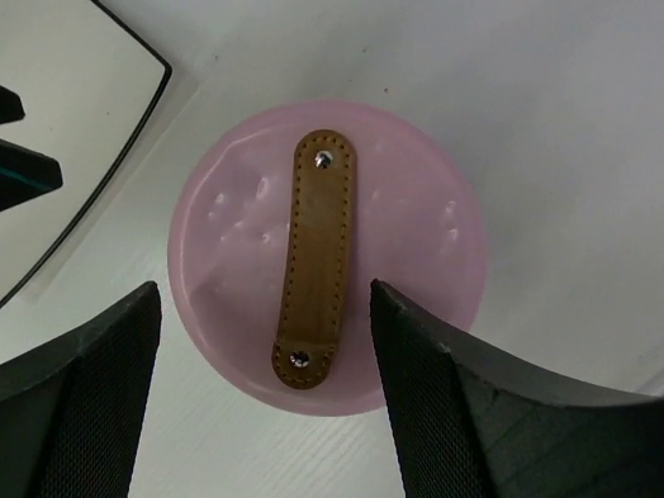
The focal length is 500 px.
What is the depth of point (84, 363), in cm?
8.9
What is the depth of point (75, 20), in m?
0.348
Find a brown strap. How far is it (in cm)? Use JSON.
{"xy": [323, 198], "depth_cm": 15.5}
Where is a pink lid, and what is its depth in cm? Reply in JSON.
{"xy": [418, 242], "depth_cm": 15.2}
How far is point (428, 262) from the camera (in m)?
0.151
